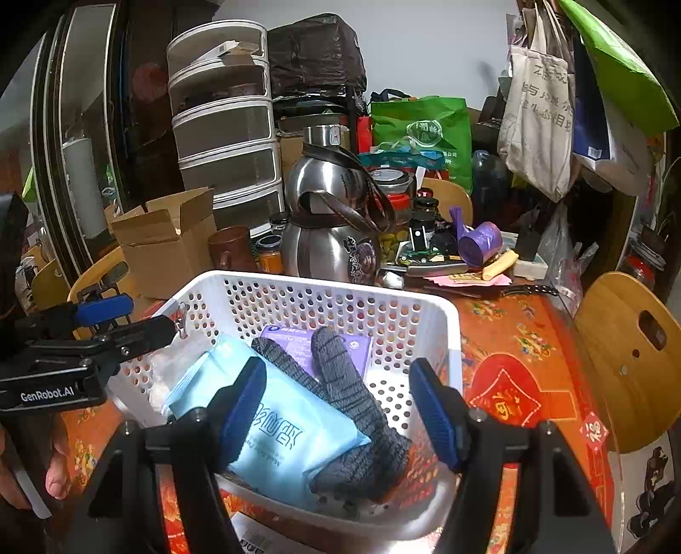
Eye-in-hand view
> How far back from the lens is the grey knitted glove located at (357, 400)? (in cm)
Around 19.4 centimetres.
> What's the z-distance of the steel kettle located at (333, 229) from the camera? (in cm)
Its depth is about 35.4 centimetres.
> Depth to the white perforated basket located at (451, 341), please. (in cm)
About 19.2 centimetres.
